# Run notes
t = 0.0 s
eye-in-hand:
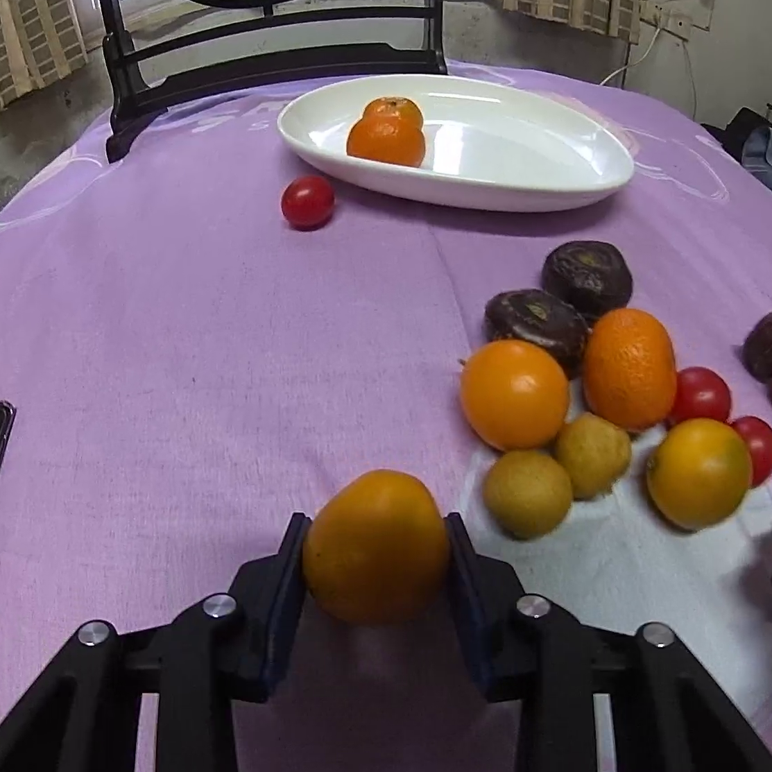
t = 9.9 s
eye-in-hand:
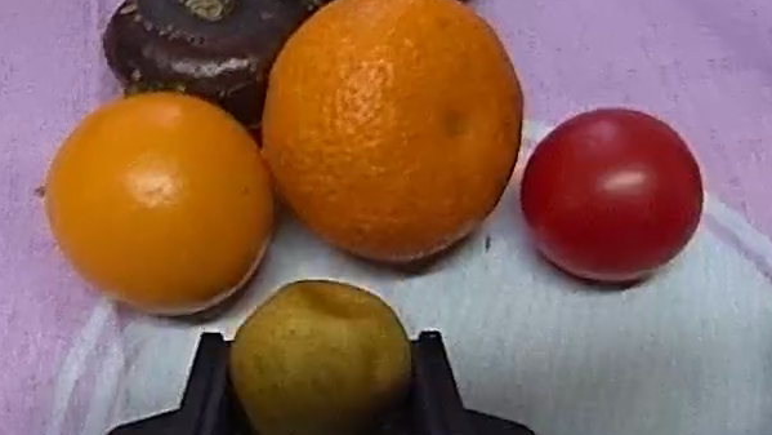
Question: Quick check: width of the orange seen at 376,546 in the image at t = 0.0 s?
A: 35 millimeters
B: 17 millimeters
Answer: A

